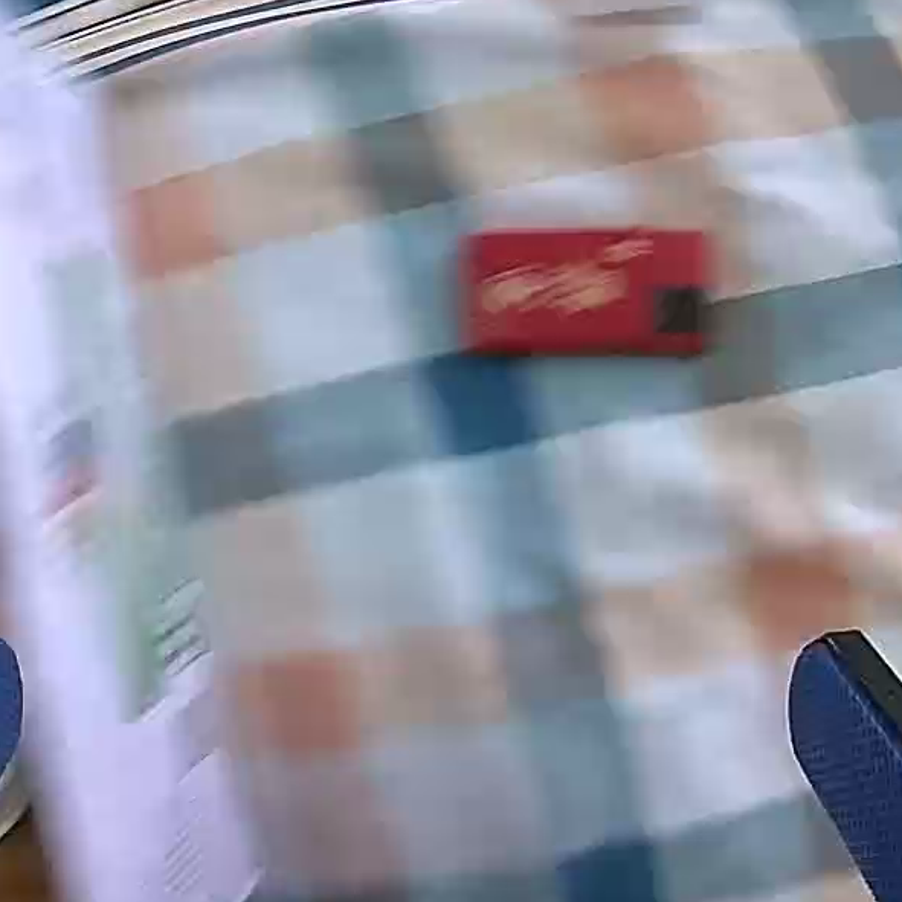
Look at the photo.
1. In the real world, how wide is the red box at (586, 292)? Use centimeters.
~3.6 centimeters
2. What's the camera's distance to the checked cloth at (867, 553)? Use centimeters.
~23.9 centimeters
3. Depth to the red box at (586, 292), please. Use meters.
~0.256 meters
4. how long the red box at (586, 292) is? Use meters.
~0.069 meters
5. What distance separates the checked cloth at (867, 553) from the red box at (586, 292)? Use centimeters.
~11.0 centimeters
